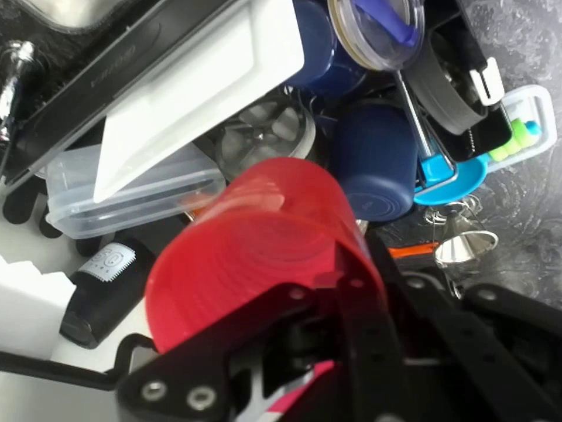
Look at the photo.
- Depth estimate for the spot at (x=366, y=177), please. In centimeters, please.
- It's 41.0 centimeters away.
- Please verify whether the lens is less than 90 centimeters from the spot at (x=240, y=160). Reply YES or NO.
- YES.
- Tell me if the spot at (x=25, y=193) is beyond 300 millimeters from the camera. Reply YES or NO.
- YES.
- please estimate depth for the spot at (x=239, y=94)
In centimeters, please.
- About 26.7 centimeters from the camera.
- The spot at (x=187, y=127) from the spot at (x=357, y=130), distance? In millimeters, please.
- 204 millimeters or so.
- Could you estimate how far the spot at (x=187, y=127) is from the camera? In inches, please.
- It's about 11.6 inches away.
